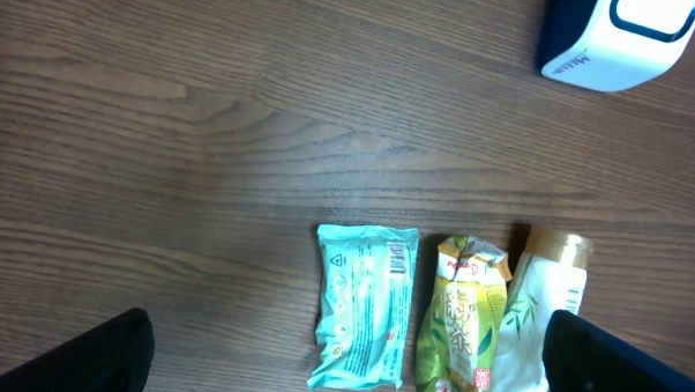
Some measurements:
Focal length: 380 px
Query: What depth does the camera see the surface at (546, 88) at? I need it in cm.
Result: 34.2 cm
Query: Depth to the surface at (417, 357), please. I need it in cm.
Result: 30.8 cm
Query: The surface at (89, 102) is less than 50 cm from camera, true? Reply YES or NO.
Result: YES
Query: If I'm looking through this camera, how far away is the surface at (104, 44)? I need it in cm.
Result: 26.9 cm
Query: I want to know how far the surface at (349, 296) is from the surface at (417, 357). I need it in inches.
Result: 3.3 in
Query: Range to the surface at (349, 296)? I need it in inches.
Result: 11.2 in
